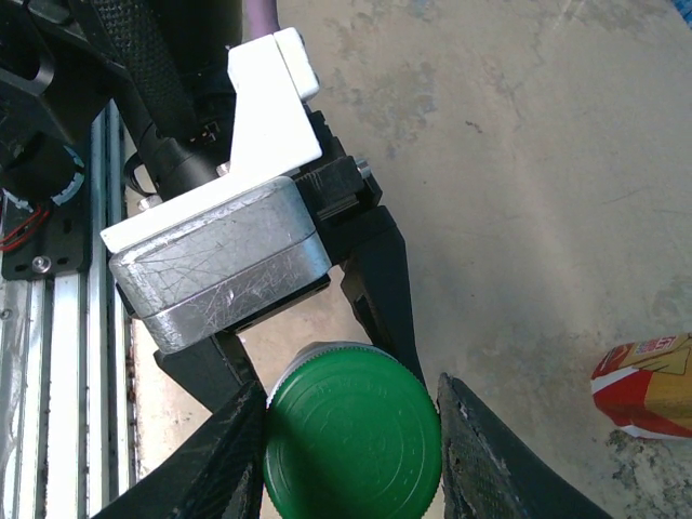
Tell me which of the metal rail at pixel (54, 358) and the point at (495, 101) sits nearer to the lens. The metal rail at pixel (54, 358).
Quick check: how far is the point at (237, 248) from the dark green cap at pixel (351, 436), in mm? I'd say 45 mm.
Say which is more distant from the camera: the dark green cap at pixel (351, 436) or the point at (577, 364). The point at (577, 364) lies farther out.
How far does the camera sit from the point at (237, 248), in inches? 3.4 in or so.
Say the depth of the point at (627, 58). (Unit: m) 0.518 m.
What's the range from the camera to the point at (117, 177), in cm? 42.3 cm, roughly.
